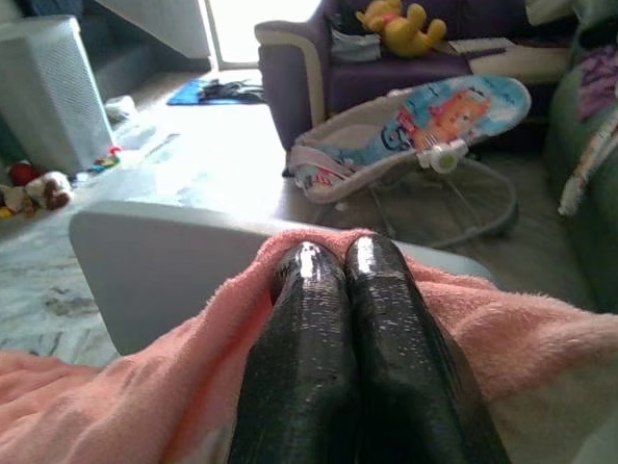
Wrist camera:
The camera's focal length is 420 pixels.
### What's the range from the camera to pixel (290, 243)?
10.0 centimetres

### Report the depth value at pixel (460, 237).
117.9 centimetres

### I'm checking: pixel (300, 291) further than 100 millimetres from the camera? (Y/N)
N

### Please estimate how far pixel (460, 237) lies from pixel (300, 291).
118.7 centimetres

